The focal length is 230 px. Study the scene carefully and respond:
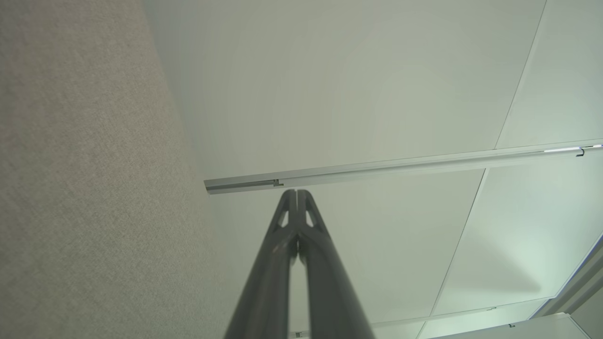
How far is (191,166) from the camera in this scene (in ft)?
1.278

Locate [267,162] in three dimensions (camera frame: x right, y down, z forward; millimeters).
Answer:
(-112, -58, 770)

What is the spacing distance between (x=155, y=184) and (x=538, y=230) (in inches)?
61.13

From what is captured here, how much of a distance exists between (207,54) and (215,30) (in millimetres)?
62

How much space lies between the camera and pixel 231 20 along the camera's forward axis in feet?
1.847

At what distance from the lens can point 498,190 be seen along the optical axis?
0.911 m

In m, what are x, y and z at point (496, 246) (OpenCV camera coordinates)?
(0.955, 0.325, 1.087)

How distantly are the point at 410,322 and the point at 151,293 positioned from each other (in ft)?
5.197

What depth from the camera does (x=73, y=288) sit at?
0.503 ft

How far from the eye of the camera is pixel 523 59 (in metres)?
0.676

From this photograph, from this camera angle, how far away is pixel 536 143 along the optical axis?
2.699 ft

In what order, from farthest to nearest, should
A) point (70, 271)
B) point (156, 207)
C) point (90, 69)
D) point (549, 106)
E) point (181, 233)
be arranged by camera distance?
1. point (549, 106)
2. point (181, 233)
3. point (156, 207)
4. point (90, 69)
5. point (70, 271)

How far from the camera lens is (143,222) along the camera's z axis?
239 mm

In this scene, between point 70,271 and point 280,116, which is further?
point 280,116

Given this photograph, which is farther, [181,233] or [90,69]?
[181,233]

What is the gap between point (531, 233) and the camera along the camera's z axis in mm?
1064

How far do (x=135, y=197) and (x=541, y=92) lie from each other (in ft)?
3.725

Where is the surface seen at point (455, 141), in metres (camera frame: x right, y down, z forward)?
(0.546, -0.135, 0.800)

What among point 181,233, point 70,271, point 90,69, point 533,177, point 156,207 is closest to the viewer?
point 70,271

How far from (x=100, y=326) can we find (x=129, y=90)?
22.8cm

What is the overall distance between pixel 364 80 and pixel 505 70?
0.453 meters

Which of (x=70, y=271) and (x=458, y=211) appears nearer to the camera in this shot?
(x=70, y=271)

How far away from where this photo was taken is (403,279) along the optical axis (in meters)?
1.153
